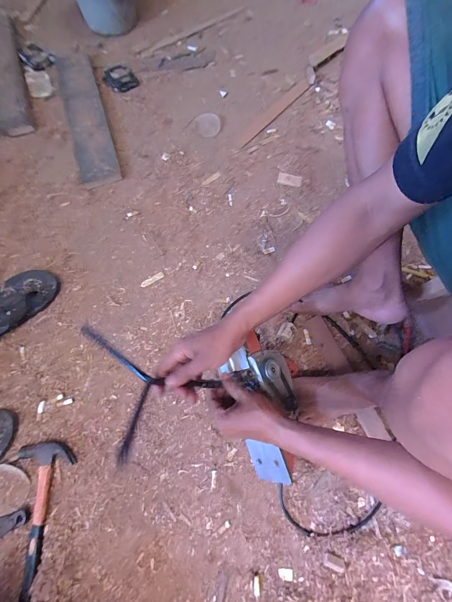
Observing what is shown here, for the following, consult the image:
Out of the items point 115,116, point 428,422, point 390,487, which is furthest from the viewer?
point 115,116

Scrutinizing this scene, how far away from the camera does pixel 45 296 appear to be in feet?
2.182

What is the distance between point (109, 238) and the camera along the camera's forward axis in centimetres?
73.3

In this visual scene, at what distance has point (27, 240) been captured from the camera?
2.398 feet

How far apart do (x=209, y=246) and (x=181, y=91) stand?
60.8 cm

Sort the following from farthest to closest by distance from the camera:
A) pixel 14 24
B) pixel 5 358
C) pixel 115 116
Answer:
pixel 14 24 > pixel 115 116 > pixel 5 358

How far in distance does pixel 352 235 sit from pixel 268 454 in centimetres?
38.8

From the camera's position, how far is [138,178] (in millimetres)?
786

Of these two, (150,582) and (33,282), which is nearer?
(150,582)

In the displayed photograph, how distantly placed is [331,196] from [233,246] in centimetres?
31.8

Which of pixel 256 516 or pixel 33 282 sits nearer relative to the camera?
pixel 256 516

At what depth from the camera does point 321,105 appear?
907mm

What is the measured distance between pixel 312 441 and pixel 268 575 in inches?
13.95

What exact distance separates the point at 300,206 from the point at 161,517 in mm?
785

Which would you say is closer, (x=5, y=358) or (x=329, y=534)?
(x=329, y=534)

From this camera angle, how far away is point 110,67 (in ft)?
3.032

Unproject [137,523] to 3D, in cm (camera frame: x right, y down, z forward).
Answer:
(-17.0, 42.6, 52.7)

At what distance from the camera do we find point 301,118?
2.917 ft

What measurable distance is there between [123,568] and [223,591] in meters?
0.186

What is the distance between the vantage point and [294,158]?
2.695 ft

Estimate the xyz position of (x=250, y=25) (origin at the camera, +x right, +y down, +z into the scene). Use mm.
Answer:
(92, -1027, 1027)

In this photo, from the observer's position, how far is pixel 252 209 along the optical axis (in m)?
0.756

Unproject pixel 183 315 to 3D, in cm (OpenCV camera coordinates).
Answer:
(-10.0, 3.3, 65.2)
